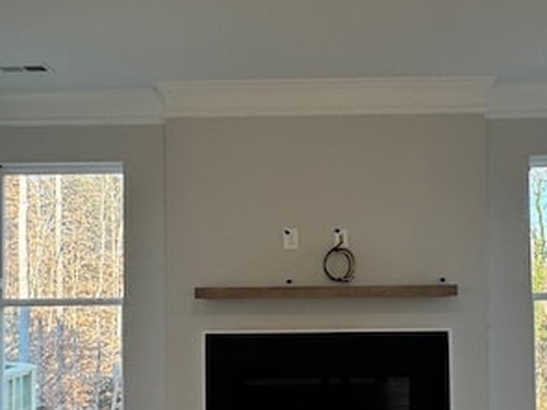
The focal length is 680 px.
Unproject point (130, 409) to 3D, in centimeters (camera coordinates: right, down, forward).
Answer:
(-81, 116, 383)

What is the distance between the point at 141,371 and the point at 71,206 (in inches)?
41.7

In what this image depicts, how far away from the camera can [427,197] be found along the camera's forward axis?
3.71 meters

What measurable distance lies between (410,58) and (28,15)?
171 centimetres

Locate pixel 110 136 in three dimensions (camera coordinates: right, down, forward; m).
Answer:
(-0.92, -0.38, 4.02)

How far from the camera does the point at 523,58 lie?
3.34 metres

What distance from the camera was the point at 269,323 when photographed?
3.71 meters

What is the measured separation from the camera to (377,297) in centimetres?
361

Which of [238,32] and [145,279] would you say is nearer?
[238,32]

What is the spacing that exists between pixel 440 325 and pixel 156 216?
5.60 feet

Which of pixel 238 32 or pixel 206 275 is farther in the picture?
pixel 206 275

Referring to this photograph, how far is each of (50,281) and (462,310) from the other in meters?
2.37

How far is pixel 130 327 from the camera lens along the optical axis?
3.88 m

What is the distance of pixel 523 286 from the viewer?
3.73 metres

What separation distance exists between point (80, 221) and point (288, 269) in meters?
1.28

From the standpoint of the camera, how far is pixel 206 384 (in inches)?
146

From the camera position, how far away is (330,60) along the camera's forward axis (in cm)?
341

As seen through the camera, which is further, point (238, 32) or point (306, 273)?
point (306, 273)

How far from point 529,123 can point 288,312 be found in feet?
5.69

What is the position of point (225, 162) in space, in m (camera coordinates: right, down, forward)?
(-0.26, -0.23, 3.84)

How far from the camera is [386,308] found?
365cm
